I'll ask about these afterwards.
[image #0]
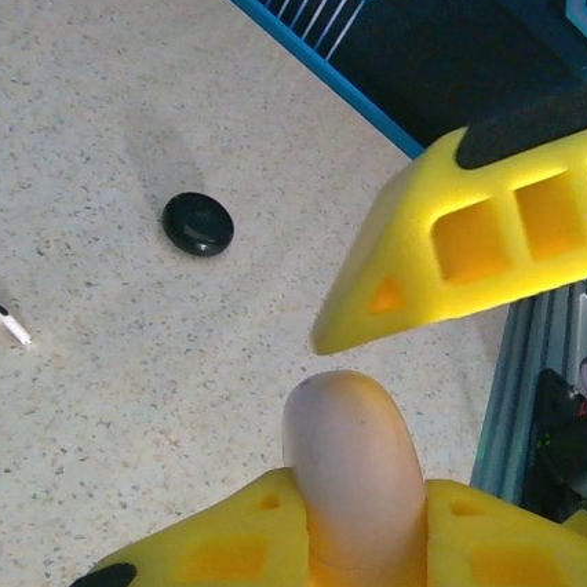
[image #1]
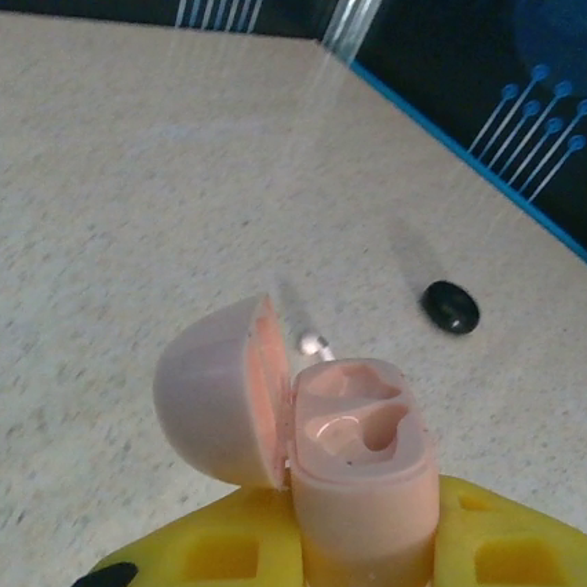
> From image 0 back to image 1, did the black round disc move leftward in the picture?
no
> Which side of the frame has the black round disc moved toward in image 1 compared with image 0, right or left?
right
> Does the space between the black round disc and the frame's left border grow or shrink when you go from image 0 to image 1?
grow
